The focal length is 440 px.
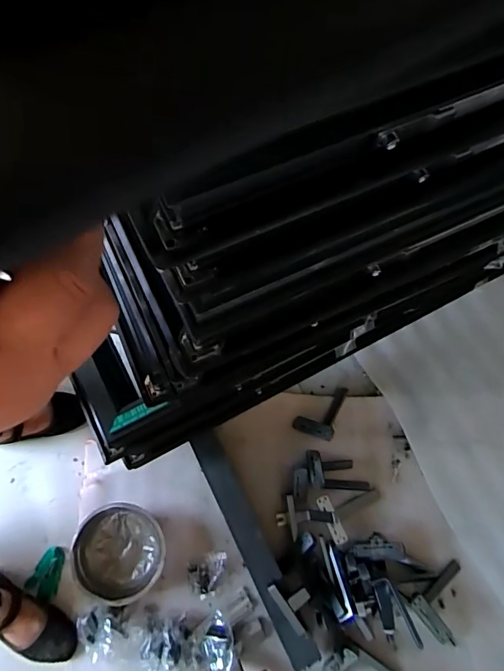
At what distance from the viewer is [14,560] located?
932 mm

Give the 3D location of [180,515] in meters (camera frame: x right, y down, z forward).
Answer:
(-0.152, 0.387, 0.952)

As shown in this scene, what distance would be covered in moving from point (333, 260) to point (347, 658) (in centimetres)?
82.6

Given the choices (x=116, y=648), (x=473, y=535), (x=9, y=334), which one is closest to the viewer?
(x=9, y=334)

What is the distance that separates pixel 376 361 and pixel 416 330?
4.79 inches

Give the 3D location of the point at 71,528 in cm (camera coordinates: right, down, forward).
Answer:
(-38.1, 40.8, 93.6)

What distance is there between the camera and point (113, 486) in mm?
967

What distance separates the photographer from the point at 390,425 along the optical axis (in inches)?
41.22

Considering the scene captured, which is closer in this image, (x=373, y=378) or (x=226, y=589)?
(x=226, y=589)

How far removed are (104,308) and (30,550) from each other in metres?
0.980

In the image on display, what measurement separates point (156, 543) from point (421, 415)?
2.124 feet

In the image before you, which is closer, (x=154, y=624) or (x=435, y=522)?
(x=154, y=624)

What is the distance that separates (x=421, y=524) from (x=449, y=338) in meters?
0.432

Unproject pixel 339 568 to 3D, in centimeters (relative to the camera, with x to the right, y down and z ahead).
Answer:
(17.9, 47.4, 90.2)

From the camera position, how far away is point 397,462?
1026mm

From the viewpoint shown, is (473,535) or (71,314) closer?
(71,314)

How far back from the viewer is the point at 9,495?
0.969 metres

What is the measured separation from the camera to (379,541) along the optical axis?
0.900 meters

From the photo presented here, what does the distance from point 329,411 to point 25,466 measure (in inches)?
27.81

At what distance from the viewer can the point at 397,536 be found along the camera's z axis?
966 millimetres

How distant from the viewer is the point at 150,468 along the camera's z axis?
3.306 feet

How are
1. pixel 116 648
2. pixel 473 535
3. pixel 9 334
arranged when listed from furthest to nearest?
1. pixel 473 535
2. pixel 116 648
3. pixel 9 334

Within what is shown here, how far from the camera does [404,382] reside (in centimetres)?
104.4
